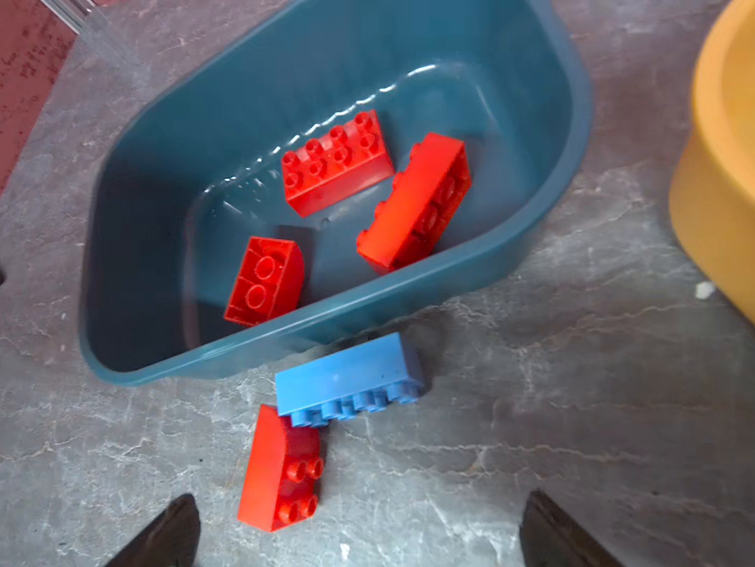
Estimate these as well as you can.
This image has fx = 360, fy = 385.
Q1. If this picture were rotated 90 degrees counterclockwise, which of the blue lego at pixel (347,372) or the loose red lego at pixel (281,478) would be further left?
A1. The blue lego

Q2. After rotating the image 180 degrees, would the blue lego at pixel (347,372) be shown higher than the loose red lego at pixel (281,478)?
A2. No

